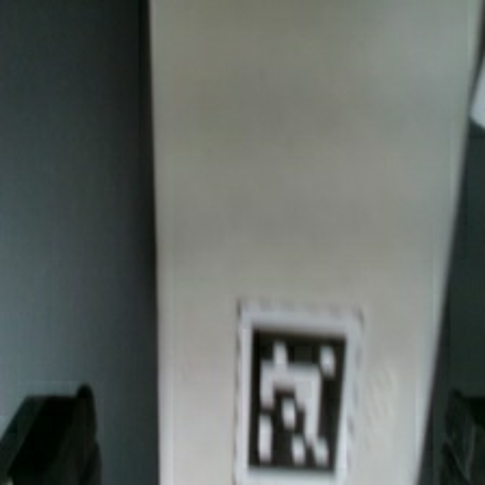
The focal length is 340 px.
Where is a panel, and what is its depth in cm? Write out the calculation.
Location: (293, 195)
Opposite edges: (159, 242), (449, 242)
Apparent size = 449 - 159 = 290 px
Actual size: about 6.0 cm
Depth = focal length * actual size / apparent size = 340 * 6.0 / 290 = 7.0 cm
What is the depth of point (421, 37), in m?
0.065
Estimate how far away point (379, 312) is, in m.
0.073
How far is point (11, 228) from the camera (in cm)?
9.9
